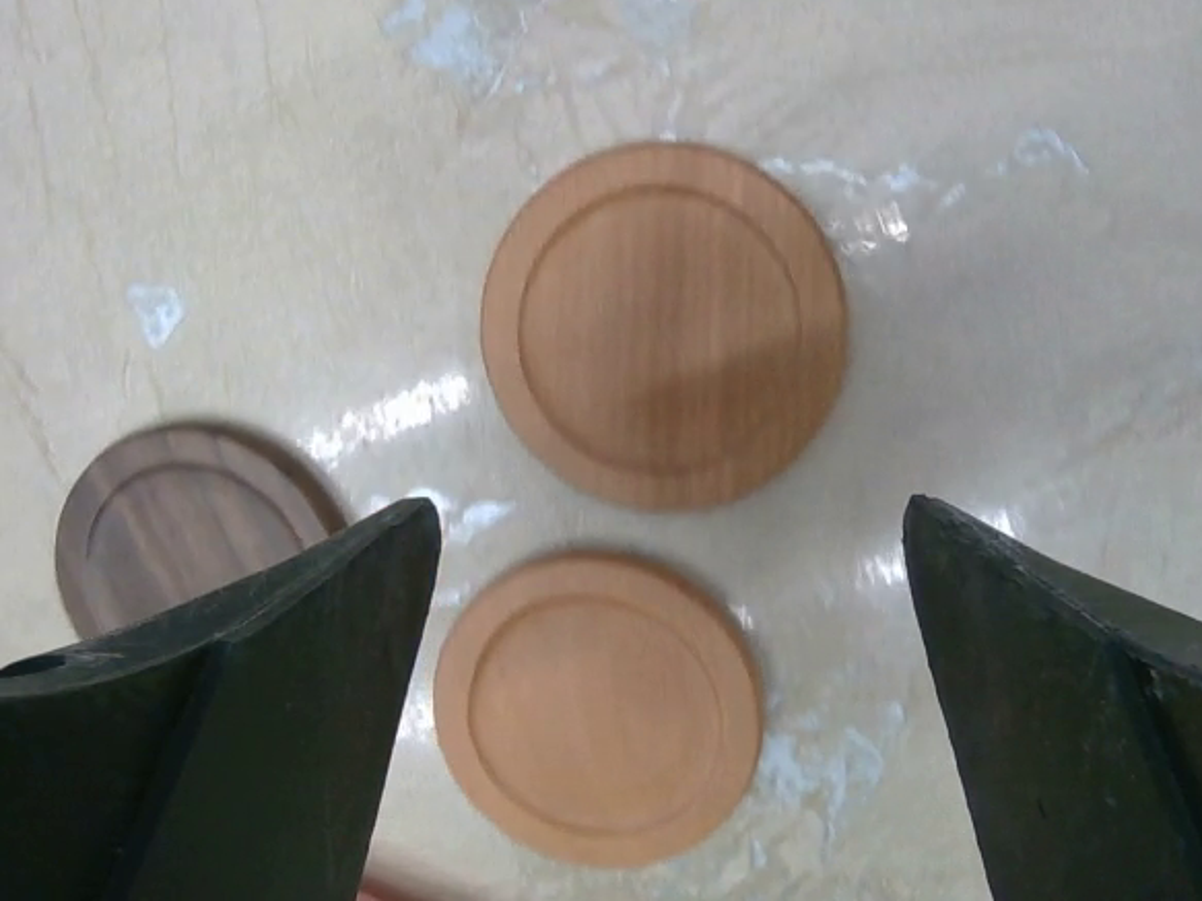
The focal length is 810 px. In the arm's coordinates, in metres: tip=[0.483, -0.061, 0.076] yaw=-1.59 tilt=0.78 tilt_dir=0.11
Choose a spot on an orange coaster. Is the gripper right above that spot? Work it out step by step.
Orange coaster: pixel (666, 312)
Going straight down, the gripper lands at: (700, 468)
Error right in the picture ≈ -0.009 m
Error up in the picture ≈ 0.038 m
Picture right, in the arm's axes = (cos(yaw), sin(yaw)) = (cos(-1.59), sin(-1.59)) = (-0.019, -1.000)
Picture up, in the arm's axes = (-sin(yaw), cos(yaw)) = (1.000, -0.019)
Move = error right × picture right + error up × picture up = -0.009 × (-0.019, -1.000) + 0.038 × (1.000, -0.019) = (0.038, 0.008) m
New position = tip + move = (0.483, -0.061) + (0.038, 0.008) = (0.521, -0.053) m
Distance to move = √(0.038² + 0.008²) = 0.039 m
Lined up (within 0.02 m)? 0.039 ≥ 0.02, so no
